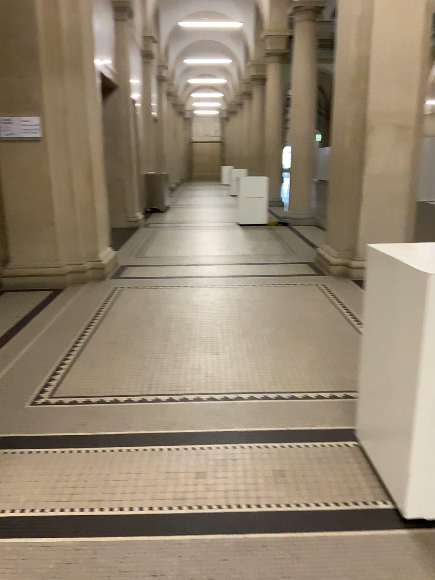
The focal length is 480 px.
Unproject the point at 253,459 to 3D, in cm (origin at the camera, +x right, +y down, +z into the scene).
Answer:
(17, 81, 228)

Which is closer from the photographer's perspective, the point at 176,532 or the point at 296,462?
the point at 176,532

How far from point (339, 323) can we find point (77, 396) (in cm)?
226

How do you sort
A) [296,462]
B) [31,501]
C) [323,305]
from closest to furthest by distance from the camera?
[31,501] < [296,462] < [323,305]

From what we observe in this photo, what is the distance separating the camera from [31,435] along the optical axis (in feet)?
8.18

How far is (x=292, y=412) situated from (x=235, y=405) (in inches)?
12.8

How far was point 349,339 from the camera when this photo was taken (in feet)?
12.3

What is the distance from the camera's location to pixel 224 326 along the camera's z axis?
4098 millimetres

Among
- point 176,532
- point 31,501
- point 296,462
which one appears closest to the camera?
point 176,532

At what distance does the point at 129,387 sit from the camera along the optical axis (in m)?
3.03

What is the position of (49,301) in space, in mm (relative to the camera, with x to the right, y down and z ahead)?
(-1701, 132, 4879)

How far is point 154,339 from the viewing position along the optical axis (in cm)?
382

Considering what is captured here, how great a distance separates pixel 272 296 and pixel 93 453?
2.85m

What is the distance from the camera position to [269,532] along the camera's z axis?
1844 millimetres

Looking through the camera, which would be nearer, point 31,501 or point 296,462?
point 31,501

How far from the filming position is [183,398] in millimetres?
2873

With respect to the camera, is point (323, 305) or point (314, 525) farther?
point (323, 305)

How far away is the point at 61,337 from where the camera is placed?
3.89 metres

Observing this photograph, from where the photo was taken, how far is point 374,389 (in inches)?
84.9

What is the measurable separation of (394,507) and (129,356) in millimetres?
2111

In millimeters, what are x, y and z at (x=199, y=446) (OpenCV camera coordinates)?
(-94, 784, 2400)

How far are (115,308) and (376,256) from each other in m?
3.04

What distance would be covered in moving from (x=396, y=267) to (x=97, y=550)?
1527mm
